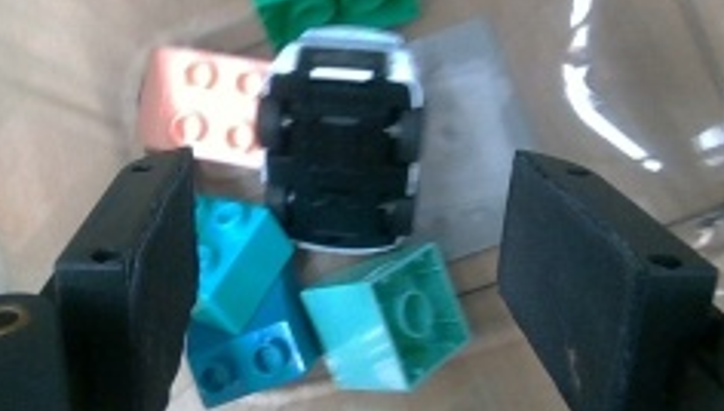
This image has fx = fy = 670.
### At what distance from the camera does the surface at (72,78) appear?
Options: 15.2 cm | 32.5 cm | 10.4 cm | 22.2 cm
22.2 cm

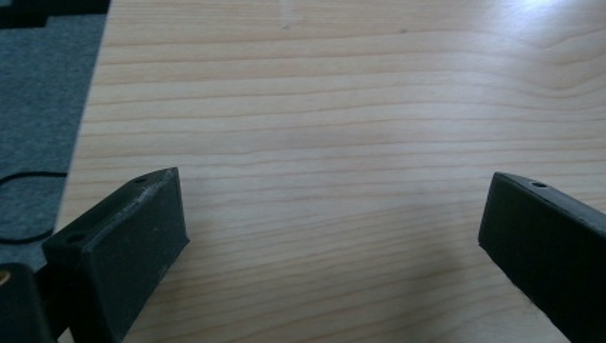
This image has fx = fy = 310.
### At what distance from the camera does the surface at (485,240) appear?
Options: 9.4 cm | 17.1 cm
9.4 cm

